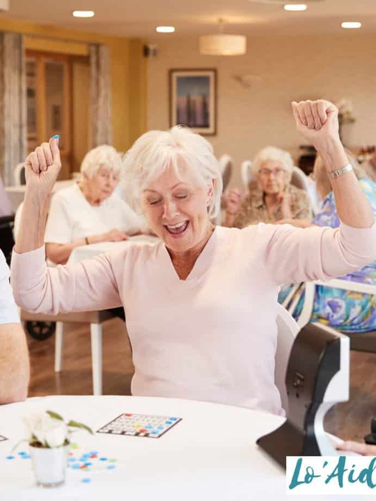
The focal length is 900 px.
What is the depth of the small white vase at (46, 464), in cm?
144.3
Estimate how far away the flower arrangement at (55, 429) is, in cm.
143.2
